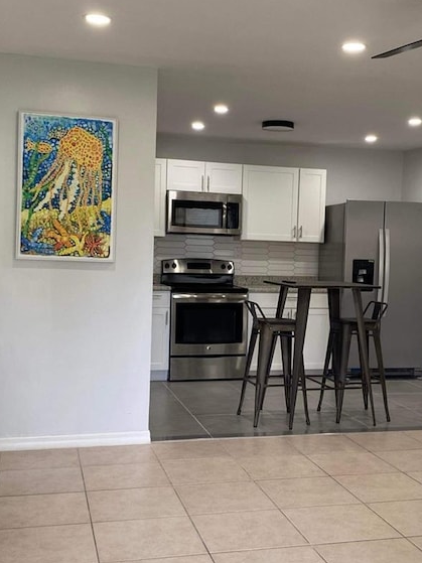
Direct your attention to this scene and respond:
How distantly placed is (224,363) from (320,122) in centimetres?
246

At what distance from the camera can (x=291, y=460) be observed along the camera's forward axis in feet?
14.2

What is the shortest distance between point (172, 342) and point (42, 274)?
8.23 feet

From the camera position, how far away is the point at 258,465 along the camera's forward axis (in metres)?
4.23

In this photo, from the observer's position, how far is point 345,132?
22.1ft

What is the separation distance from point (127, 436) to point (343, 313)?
3.11 meters

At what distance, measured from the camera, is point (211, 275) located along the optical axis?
752cm

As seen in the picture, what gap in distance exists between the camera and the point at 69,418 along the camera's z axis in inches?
181

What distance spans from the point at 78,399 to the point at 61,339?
1.30 ft

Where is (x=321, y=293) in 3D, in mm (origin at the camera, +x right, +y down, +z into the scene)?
(1158, 126, 7380)

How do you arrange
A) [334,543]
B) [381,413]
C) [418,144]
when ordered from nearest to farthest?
[334,543] → [381,413] → [418,144]

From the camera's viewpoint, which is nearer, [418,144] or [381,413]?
[381,413]

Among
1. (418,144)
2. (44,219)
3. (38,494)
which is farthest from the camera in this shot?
(418,144)

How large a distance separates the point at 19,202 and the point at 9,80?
0.74 metres

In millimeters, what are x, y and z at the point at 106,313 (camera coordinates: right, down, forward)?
(-668, 207, 4602)

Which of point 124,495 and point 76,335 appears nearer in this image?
point 124,495

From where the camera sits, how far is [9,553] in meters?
3.00

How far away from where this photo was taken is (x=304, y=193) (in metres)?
7.38

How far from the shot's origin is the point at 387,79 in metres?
4.57

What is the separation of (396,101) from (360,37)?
162cm

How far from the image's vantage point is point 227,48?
13.3 feet

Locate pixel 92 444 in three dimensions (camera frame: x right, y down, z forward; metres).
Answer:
(-0.76, 1.05, 4.60)
